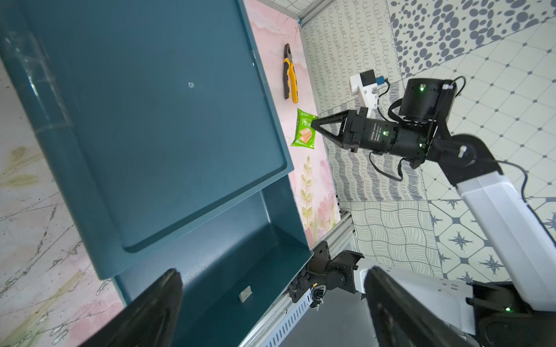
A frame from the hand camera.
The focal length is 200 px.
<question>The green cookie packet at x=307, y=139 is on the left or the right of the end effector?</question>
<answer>Right</answer>
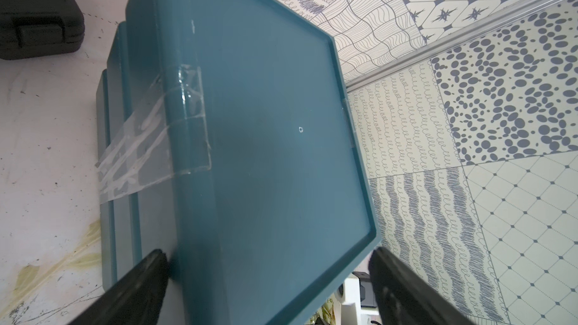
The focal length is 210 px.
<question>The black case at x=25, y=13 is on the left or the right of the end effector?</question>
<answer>Left</answer>
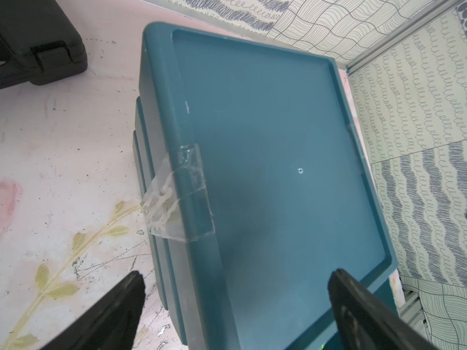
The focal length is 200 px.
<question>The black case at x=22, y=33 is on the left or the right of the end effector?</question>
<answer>Left</answer>
